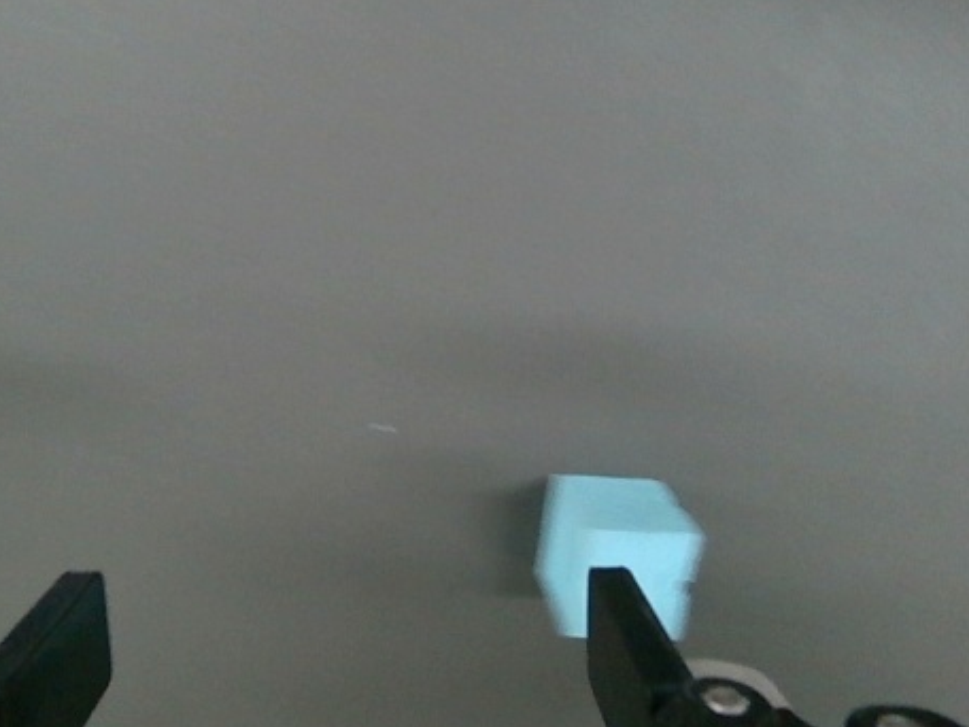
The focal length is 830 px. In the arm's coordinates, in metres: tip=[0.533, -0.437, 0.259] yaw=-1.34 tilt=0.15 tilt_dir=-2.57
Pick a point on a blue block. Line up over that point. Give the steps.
Blue block: at (619, 551)
Spot straight below the gripper: (355, 314)
Error right in the image ≈ 0.125 m
Error up in the image ≈ -0.108 m
Image right, in the arm's axes = (cos(yaw), sin(yaw)) = (cos(-1.34), sin(-1.34)) = (0.229, -0.973)
Image up, in the arm's axes = (-sin(yaw), cos(yaw)) = (0.973, 0.229)
Move = error right * image right + error up * image up = 0.125 * (0.229, -0.973) + (-0.108) * (0.973, 0.229) = (-0.076, -0.146) m
Goal = tip + move = (0.533, -0.437) + (-0.076, -0.146) = (0.457, -0.583) m
Distance to move = sqrt((-0.076)^2 + (-0.146)^2) = 0.165 m
Lined up before the move (within 0.02 m)? 0.165 >= 0.02, so no
